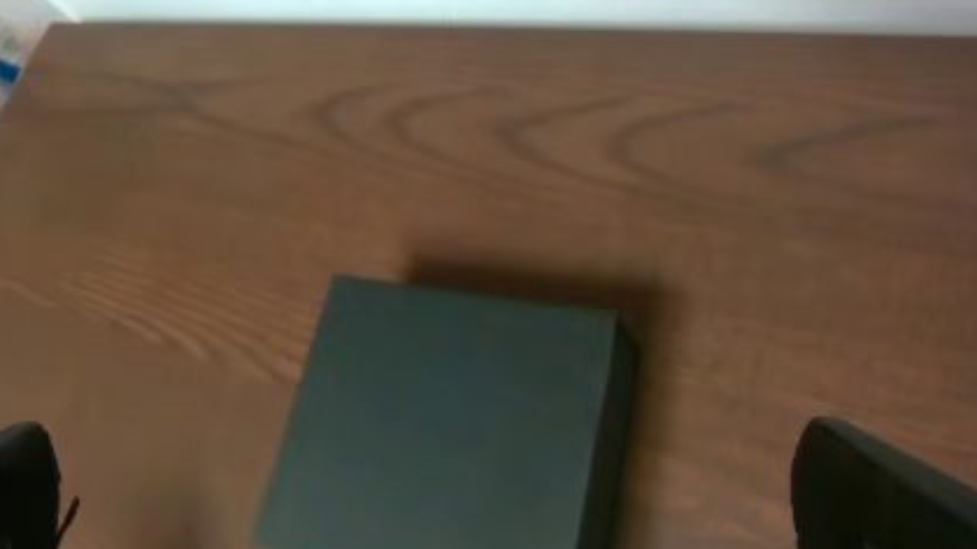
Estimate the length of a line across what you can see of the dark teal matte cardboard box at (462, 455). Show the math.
Real size ≈ 21.0 cm
Edges: (287, 431), (619, 478)
Size in pixels = √((619 − 287)² + (478 − 431)²) = 335 px
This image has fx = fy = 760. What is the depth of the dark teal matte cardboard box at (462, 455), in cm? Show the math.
Depth = focal length × real size / size in pixels = 760 × 21.0 / 335 = 47.6 cm
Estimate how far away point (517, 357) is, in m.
0.45
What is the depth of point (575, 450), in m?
0.41
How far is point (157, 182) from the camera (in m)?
0.79
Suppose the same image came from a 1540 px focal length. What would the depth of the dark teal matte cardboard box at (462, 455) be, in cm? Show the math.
Depth = focal length × real size / size in pixels = 1540 × 21.0 / 335 = 96.5 cm
